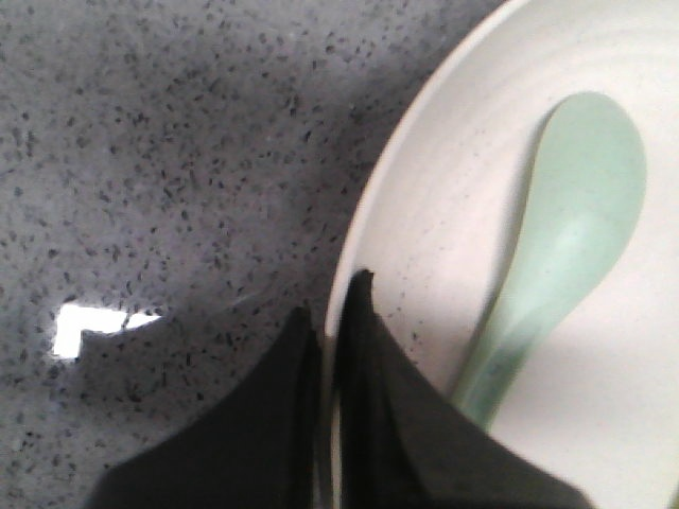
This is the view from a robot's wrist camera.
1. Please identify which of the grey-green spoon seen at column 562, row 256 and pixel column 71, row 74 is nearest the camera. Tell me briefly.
Pixel column 71, row 74 is closer to the camera.
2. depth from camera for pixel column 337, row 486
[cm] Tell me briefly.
Its depth is about 11.7 cm.
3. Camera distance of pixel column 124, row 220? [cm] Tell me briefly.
I'd say 14.6 cm.
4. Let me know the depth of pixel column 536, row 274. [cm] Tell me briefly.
The depth is 16.9 cm.
